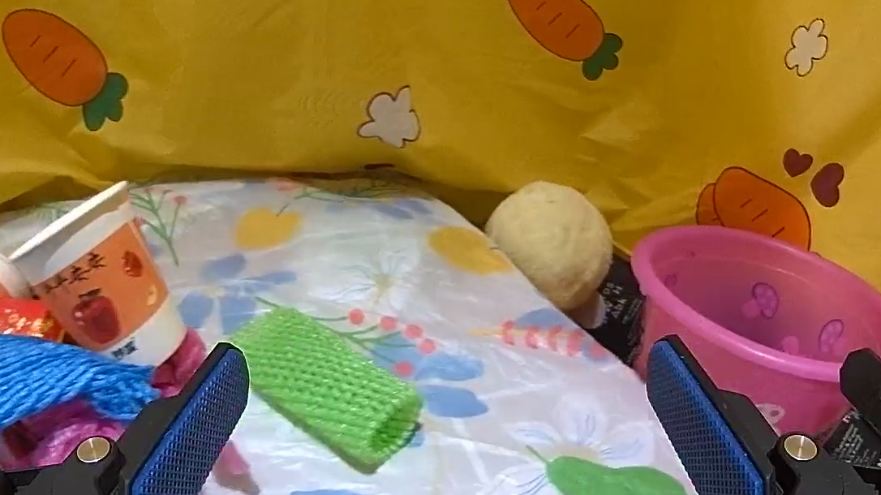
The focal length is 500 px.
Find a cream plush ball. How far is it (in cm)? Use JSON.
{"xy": [550, 230], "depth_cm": 48.7}
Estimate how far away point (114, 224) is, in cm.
18.5
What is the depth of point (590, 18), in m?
0.550
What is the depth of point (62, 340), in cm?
18.4
